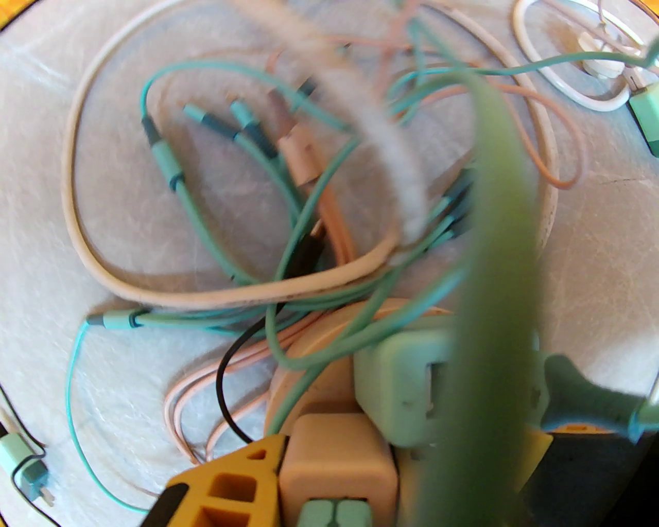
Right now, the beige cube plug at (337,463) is 30 mm from the gripper tips.
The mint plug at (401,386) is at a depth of 65 mm.
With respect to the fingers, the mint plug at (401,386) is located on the right.
